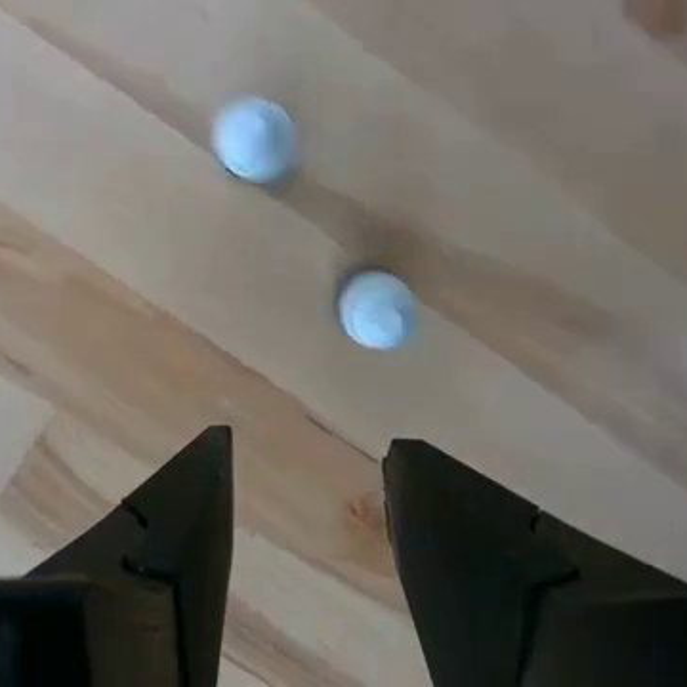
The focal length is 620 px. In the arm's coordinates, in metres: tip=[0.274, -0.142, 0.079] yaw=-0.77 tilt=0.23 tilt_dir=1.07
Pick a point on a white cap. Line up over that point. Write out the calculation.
White cap: at (376, 306)
Where the gripper would land: (312, 382)
Gap right in the picture ≈ 0.013 m
Gap up in the picture ≈ 0.025 m
Picture right, in the arm's axes = (cos(yaw), sin(yaw)) = (cos(-0.77), sin(-0.77)) = (0.718, -0.696)
Picture up, in the arm's axes = (-sin(yaw), cos(yaw)) = (0.696, 0.718)
Move = gap right × picture right + gap up × picture up = 0.013 × (0.718, -0.696) + 0.025 × (0.696, 0.718) = (0.027, 0.009) m
New position = tip + move = (0.274, -0.142) + (0.027, 0.009) = (0.301, -0.133) m
Length of the move = √(0.027² + 0.009²) = 0.028 m
Already lined up (within 0.02 m)? 0.028 ≥ 0.02, so no
